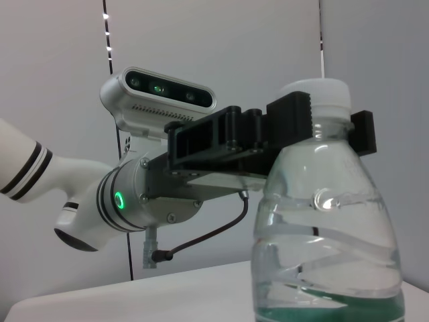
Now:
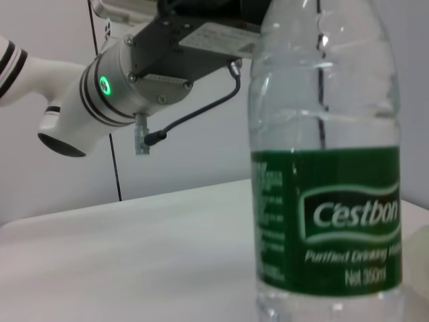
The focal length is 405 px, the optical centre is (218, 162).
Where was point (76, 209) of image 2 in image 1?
[86, 288]
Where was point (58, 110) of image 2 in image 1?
[76, 207]
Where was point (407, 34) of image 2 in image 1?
[415, 125]
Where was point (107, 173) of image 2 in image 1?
[119, 251]
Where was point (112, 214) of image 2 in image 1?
[121, 295]
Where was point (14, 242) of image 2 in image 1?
out of view
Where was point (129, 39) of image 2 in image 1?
[144, 162]
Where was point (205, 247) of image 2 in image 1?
out of view
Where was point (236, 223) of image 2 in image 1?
[248, 310]
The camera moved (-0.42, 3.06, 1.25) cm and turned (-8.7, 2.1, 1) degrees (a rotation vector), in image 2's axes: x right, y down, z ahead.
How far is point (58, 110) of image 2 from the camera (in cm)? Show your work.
In image 1: (76, 207)
Lens distortion: small
Without the rotation = (76, 207) rotated by (8.7, -2.1, -1) degrees = (60, 148)
Shift in y = 148 - 110 = 38 px
Pixels from centre = 148 - 162 = -14 px
Depth = (focal length * move down - pixels from centre * move ahead) / shift = (405 * 3.06 - (-14) * 1.25) / 38 = (1239.3 - (-17.5)) / 38 = 1256.8 / 38 = 33.1 cm
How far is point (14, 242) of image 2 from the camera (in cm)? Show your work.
In image 1: out of view, so can't triangulate
Depth: about 58.4 cm
